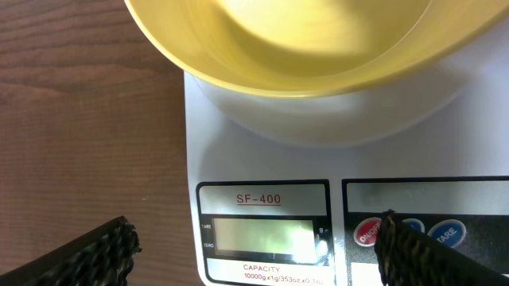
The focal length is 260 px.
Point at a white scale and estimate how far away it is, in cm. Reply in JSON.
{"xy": [289, 202], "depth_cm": 12.3}
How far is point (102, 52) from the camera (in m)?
0.187
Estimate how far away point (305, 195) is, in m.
0.120
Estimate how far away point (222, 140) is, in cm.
13.1
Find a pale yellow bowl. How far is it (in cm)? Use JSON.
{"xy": [303, 48], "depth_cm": 10.8}
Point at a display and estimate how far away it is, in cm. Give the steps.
Position in the image: (283, 237)
Endpoints: (216, 238), (314, 241)
Size in pixels = √((314 − 216)² + (241 − 238)²) = 98 px
Physical size ≈ 5.1 cm
Depth = focal length × physical size / size in pixels = 260 × 5.1 / 98 = 13.5 cm
